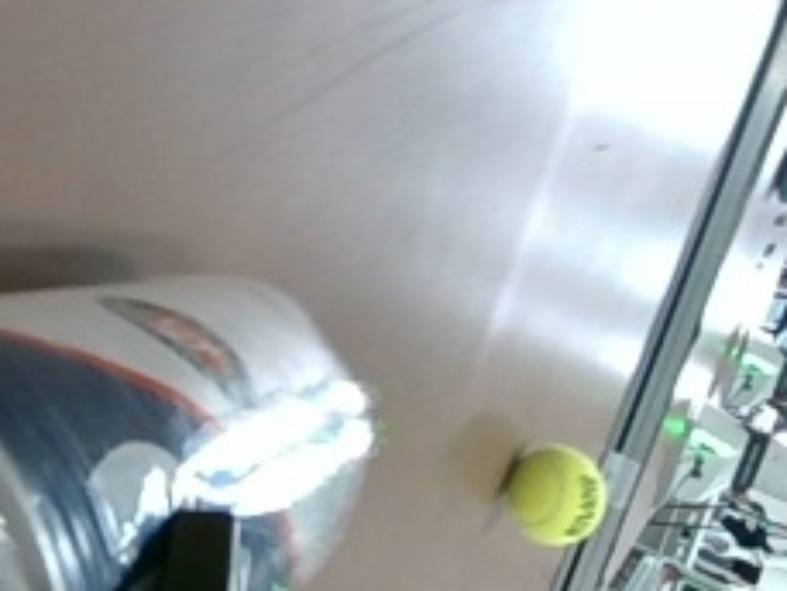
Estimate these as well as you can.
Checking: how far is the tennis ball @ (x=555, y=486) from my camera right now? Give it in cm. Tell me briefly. In camera coordinates, the tennis ball @ (x=555, y=486) has a depth of 91.5 centimetres.
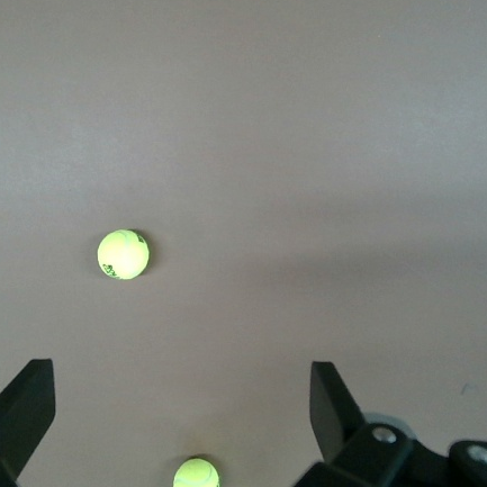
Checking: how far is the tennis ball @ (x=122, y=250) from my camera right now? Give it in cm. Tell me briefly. In camera coordinates, the tennis ball @ (x=122, y=250) has a depth of 57.9 centimetres.
